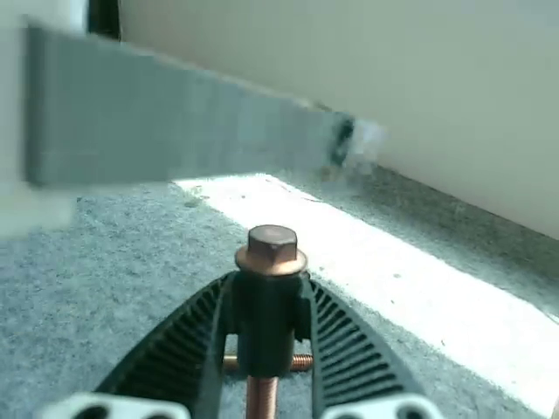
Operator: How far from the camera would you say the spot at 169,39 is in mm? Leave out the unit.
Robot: 622
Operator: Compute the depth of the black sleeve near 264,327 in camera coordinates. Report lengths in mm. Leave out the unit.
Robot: 116
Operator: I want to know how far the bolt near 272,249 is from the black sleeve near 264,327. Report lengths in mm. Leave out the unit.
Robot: 25
